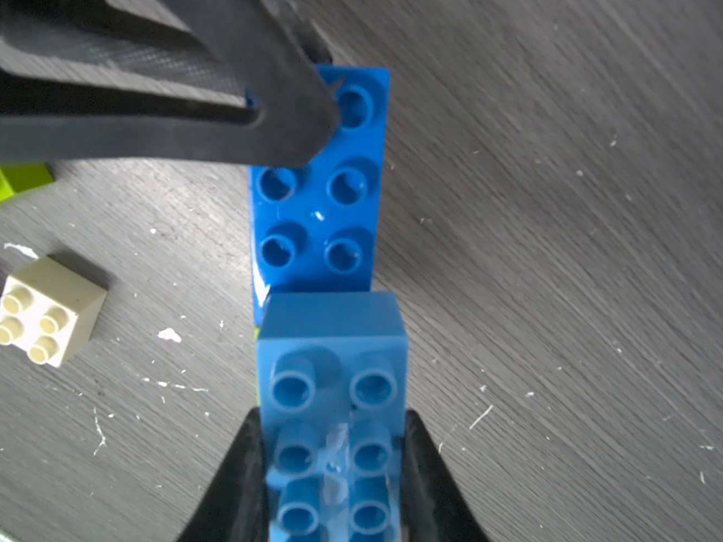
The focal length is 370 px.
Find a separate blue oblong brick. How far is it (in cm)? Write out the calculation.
Pixel: (316, 205)
Edges: (250, 191), (379, 202)
Apparent size = sqrt((379 - 250)**2 + (202 - 191)**2) = 129 px
True size ~ 2.8 cm
Distance = focal length * true size / apparent size = 370 * 2.8 / 129 = 8.0 cm
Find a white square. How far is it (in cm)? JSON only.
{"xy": [49, 301], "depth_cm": 15.1}
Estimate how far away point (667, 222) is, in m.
0.140
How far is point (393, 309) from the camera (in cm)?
8.0
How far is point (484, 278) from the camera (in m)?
0.153
